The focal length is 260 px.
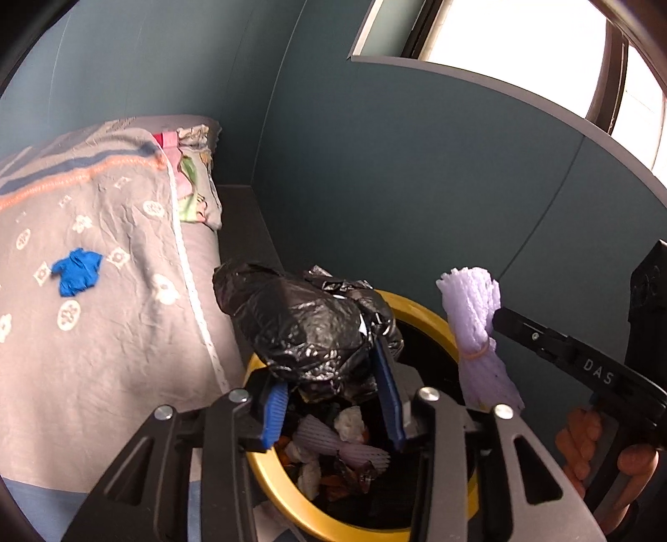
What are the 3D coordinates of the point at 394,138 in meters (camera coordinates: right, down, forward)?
(0.131, -0.312, 0.477)

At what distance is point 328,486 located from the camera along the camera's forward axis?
292mm

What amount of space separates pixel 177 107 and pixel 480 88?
147.7 cm

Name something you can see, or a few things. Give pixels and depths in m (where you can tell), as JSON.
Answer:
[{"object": "blue glove", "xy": [77, 271]}, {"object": "crumpled black plastic bag", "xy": [309, 325], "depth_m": 0.087}, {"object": "yellow-rimmed bin", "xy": [425, 311], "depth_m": 0.303}, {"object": "grey patterned blanket", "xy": [104, 334]}]

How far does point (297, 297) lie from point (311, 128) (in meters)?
0.905

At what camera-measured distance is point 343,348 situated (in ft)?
0.306

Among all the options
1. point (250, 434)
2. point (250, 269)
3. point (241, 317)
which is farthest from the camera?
point (250, 269)

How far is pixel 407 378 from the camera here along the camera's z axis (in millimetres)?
88

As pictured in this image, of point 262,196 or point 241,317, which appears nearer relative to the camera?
point 241,317

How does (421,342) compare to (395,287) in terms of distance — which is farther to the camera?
(395,287)

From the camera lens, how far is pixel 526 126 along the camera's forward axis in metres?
0.238

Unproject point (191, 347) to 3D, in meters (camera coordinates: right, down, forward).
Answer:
(-0.153, 0.069, 0.241)

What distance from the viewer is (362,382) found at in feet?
0.365

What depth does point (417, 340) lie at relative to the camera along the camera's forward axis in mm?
307

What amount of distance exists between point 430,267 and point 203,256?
392 mm

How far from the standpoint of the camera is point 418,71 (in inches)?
14.75

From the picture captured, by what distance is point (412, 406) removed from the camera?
75 mm

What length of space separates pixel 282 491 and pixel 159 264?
303 mm
